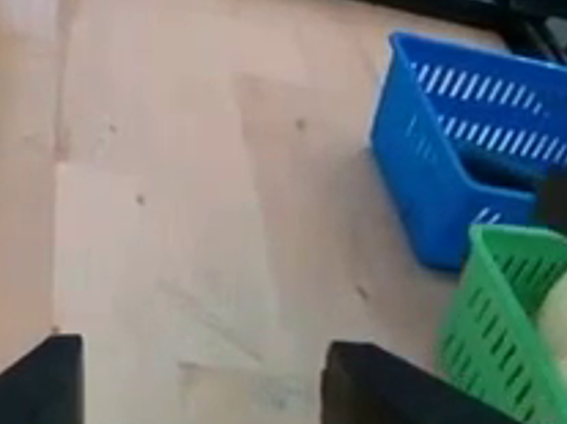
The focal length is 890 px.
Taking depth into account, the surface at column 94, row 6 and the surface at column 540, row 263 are twenty-six centimetres apart.
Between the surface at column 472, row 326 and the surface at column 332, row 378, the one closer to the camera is the surface at column 332, row 378.
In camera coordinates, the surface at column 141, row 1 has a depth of forty-nine centimetres.
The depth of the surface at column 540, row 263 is thirty-six centimetres.
